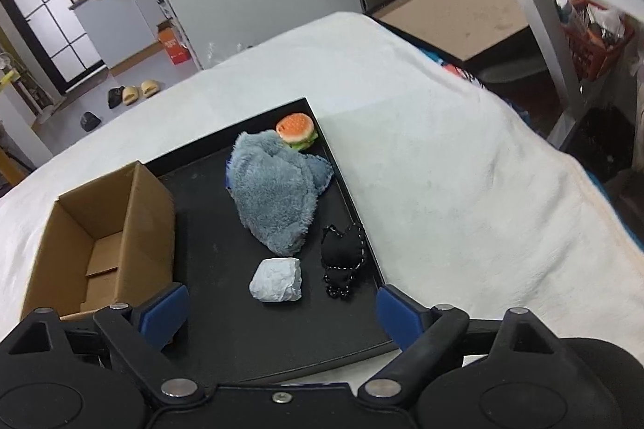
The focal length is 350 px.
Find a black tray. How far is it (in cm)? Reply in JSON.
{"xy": [207, 200], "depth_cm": 44.3}
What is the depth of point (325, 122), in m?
0.48
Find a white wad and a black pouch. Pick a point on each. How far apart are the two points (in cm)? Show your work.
White wad: at (277, 282), depth ≈ 30.7 cm
Black pouch: at (342, 256), depth ≈ 30.8 cm
Difference across the image ≈ 6.3 cm
Depth difference = 30.8 - 30.7 = 0.1 cm
Total distance = √(difference across the image² + depth difference²) = √(6.3² + 0.1²) = 6.3 cm
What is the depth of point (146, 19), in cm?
227.7
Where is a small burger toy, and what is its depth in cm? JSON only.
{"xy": [296, 131], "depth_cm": 42.4}
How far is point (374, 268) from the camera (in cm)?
29.5
